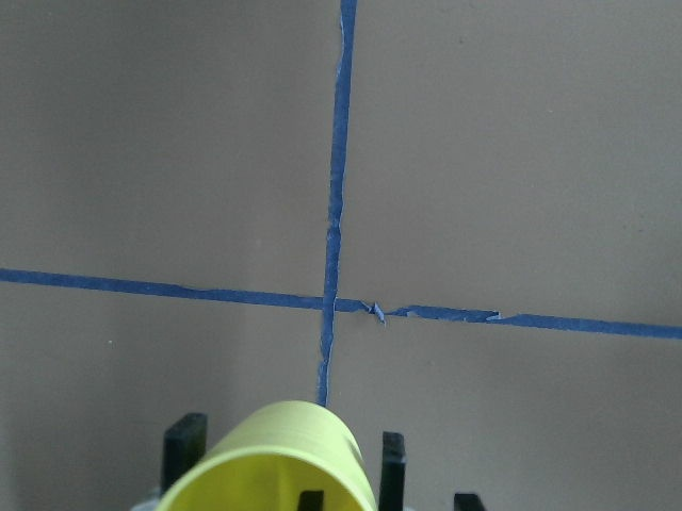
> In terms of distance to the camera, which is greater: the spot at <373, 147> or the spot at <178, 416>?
Of the spot at <373, 147> and the spot at <178, 416>, the more distant from the viewpoint is the spot at <178, 416>.
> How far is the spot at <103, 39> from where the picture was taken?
The spot at <103, 39> has a depth from the camera of 12.8 in.
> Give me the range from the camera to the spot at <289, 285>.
The photo places the spot at <289, 285> at a depth of 14.3 in.
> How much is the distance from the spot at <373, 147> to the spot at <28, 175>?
The vector from the spot at <373, 147> to the spot at <28, 175> has a length of 9.6 in.
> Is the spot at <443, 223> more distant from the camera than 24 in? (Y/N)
N.
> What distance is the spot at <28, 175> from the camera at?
The z-distance from the camera to the spot at <28, 175> is 13.7 in.
